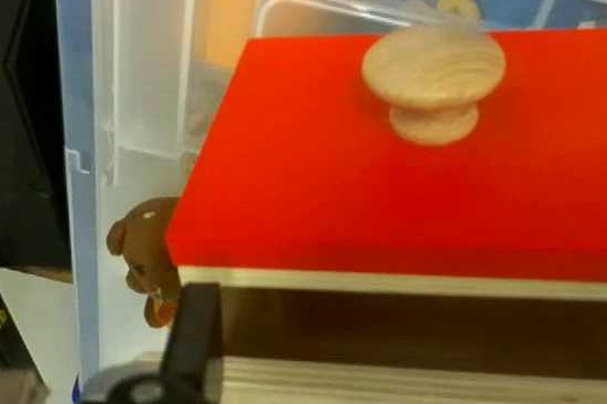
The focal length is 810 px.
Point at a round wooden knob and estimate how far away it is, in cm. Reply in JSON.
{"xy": [435, 64], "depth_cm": 17.4}
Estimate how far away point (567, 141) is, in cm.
17.7
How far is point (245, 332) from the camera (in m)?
0.181
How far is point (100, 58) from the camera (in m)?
0.273
